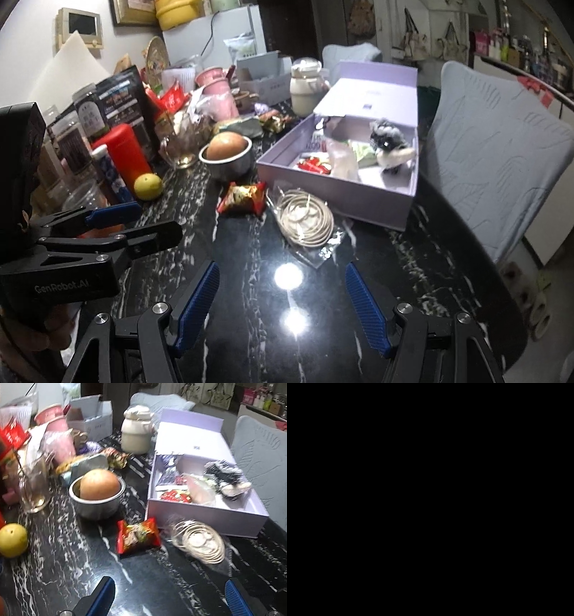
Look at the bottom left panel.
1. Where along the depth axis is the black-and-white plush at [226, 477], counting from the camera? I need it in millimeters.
~349mm.
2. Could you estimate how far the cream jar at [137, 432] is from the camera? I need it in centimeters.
~51.1cm.
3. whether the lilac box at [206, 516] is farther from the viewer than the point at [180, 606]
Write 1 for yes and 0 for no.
1
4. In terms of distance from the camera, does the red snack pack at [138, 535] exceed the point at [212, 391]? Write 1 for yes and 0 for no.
0
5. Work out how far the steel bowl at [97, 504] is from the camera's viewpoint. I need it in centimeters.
~27.3cm.
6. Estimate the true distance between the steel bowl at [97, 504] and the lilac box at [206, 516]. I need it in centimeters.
~17.7cm.
